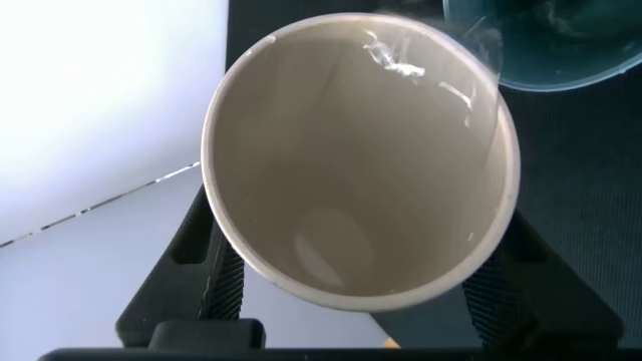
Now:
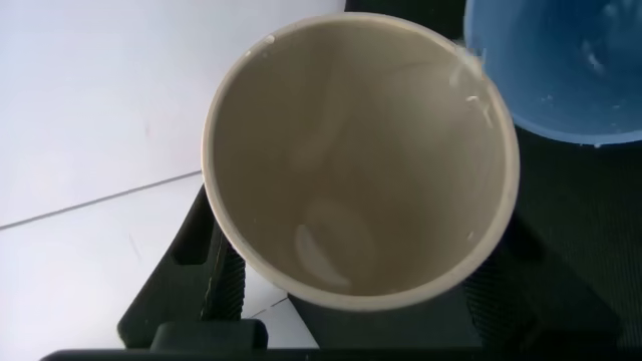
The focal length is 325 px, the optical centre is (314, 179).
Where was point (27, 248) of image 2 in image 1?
out of view
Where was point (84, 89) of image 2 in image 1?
out of view
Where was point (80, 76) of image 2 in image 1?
out of view
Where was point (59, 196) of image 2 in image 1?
out of view
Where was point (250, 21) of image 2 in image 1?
out of view
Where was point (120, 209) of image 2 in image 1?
out of view
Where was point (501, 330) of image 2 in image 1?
on the gripper
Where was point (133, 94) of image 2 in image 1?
out of view
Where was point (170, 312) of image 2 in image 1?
on the gripper
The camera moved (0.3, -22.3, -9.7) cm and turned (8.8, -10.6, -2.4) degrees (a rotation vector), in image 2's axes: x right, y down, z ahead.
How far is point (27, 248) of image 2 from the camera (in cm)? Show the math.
Match in image 1: out of view, so can't triangulate
Estimated depth ≈ 34.3 cm
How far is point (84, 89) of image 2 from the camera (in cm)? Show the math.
Match in image 1: out of view, so can't triangulate
Estimated depth ≈ 28.7 cm
